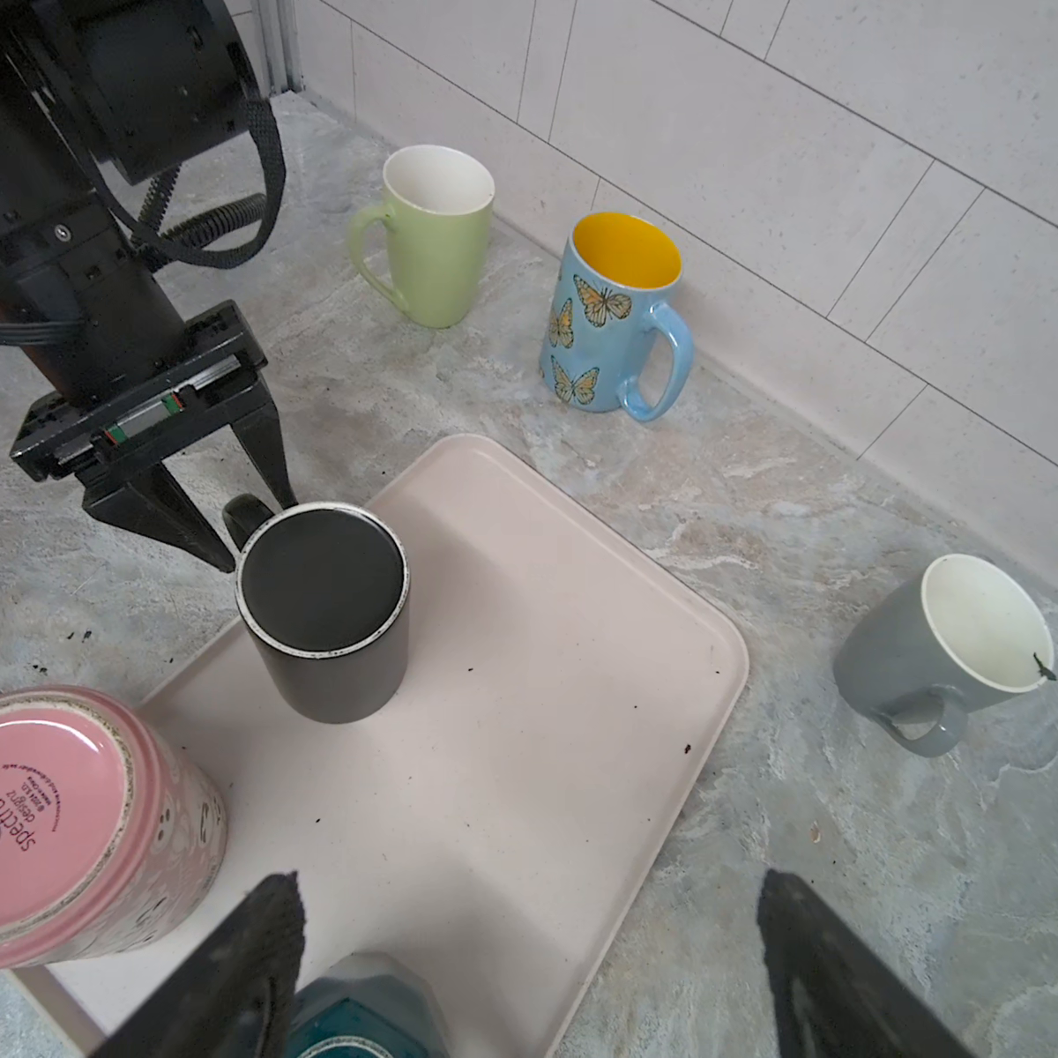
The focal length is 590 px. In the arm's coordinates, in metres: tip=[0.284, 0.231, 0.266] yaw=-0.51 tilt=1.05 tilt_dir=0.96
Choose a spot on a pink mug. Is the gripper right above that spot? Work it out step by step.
Pink mug: pixel (48, 828)
Going straight down, the gripper lands at: (438, 960)
Offset right in the image ~ -0.141 m
Offset up in the image ~ 0.035 m
Image right, in the arm's axes = (cos(yaw), sin(yaw)) = (cos(-0.51), sin(-0.51)) = (0.873, -0.488)
Image up, in the arm's axes = (-sin(yaw), cos(yaw)) = (0.488, 0.873)
Move = offset right * image right + offset up * image up = -0.141 * (0.873, -0.488) + 0.035 * (0.488, 0.873) = (-0.106, 0.099) m
Target = tip + move = (0.284, 0.231) + (-0.106, 0.099) = (0.178, 0.330) m
Distance to move = sqrt((-0.106)**2 + 0.099**2) = 0.145 m
Lined up (within 0.02 m)? 0.145 >= 0.02, so no
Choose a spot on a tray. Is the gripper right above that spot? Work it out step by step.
Tray: pixel (465, 821)
Going straight down, the gripper lands at: (438, 960)
Offset right in the image ~ 0.010 m
Offset up in the image ~ 0.062 m
Image right, in the arm's axes = (cos(yaw), sin(yaw)) = (cos(-0.51), sin(-0.51)) = (0.873, -0.488)
Image up, in the arm's axes = (-sin(yaw), cos(yaw)) = (0.488, 0.873)
Move = offset right * image right + offset up * image up = 0.010 * (0.873, -0.488) + 0.062 * (0.488, 0.873) = (0.039, 0.049) m
Target = tip + move = (0.284, 0.231) + (0.039, 0.049) = (0.323, 0.280) m
Distance to move = sqrt(0.039**2 + 0.049**2) = 0.063 m
Lined up (within 0.02 m)? 0.063 >= 0.02, so no
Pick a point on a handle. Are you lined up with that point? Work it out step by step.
Handle: pixel (666, 317)
Going straight down, the gripper lands at: (438, 960)
Offset right in the image ~ 0.127 m
Offset up in the image ~ 0.353 m
Image right, in the arm's axes = (cos(yaw), sin(yaw)) = (cos(-0.51), sin(-0.51)) = (0.873, -0.488)
Image up, in the arm's axes = (-sin(yaw), cos(yaw)) = (0.488, 0.873)
Move = offset right * image right + offset up * image up = 0.127 * (0.873, -0.488) + 0.353 * (0.488, 0.873) = (0.283, 0.246) m
Target = tip + move = (0.284, 0.231) + (0.283, 0.246) = (0.567, 0.477) m
Distance to move = sqrt(0.283**2 + 0.246**2) = 0.375 m
Lined up (within 0.02 m)? 0.375 >= 0.02, so no
